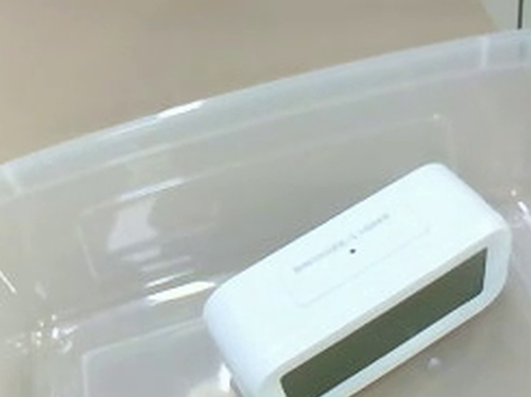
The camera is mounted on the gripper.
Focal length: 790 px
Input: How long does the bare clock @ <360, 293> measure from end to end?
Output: ~5.2 inches
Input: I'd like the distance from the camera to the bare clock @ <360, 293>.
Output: ~12.6 inches
